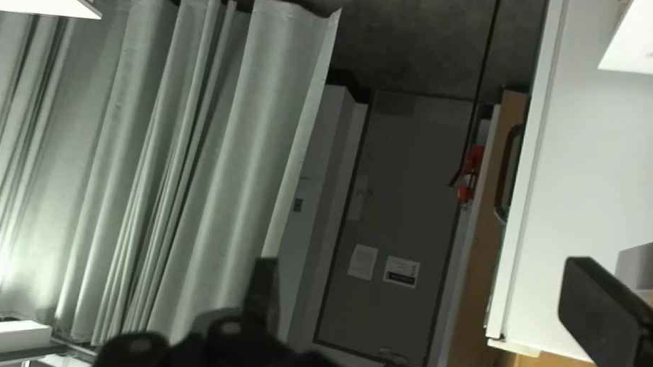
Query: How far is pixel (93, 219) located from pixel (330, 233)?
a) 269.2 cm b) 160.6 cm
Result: b
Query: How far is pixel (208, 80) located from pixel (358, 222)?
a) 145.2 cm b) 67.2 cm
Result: a
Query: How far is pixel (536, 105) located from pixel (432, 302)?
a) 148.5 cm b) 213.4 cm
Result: b
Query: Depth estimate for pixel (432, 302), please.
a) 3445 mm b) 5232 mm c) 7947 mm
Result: a
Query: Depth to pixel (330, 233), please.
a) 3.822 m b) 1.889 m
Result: a
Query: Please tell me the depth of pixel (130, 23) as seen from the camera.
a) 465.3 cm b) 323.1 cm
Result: b
